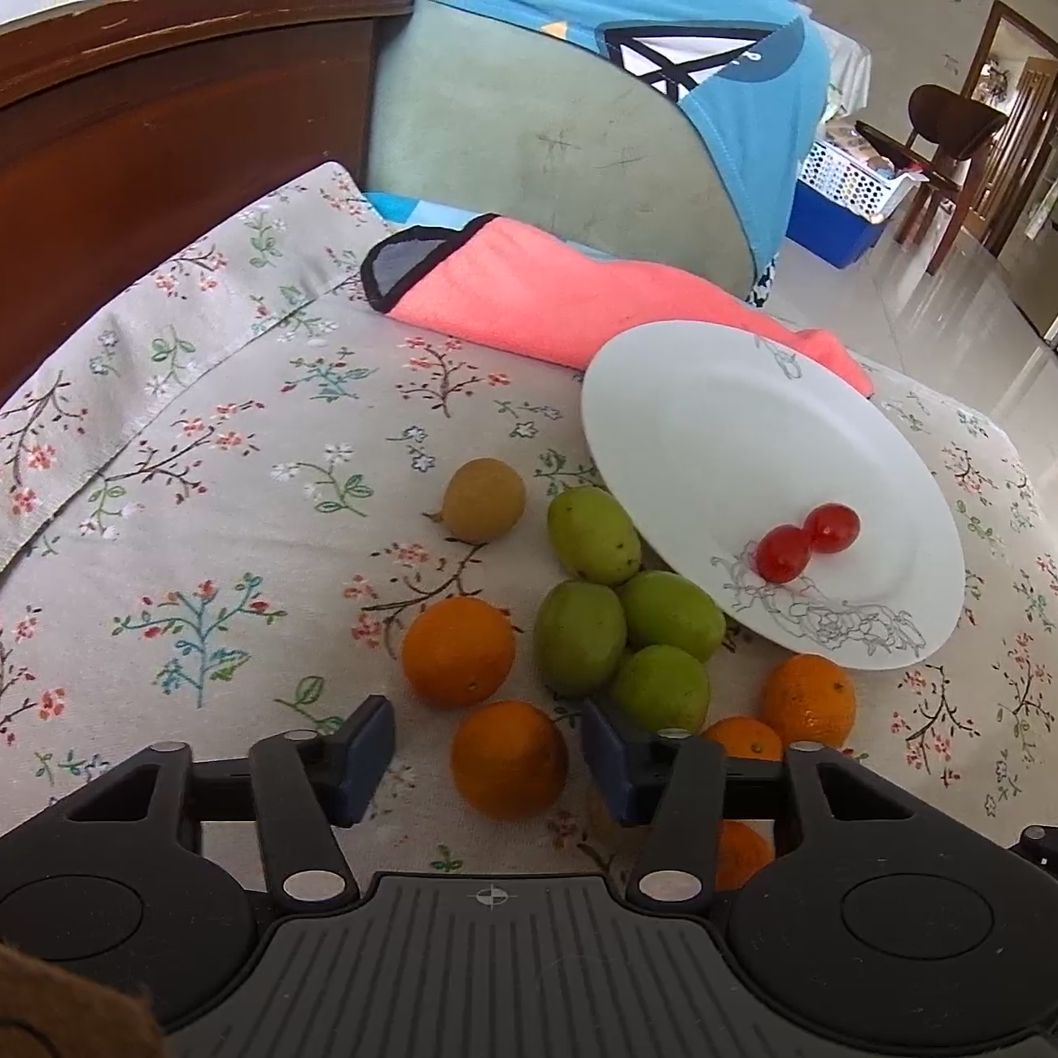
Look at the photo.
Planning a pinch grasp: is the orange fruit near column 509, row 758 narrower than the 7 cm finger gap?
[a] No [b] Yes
[b]

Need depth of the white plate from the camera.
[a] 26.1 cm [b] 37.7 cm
[a]

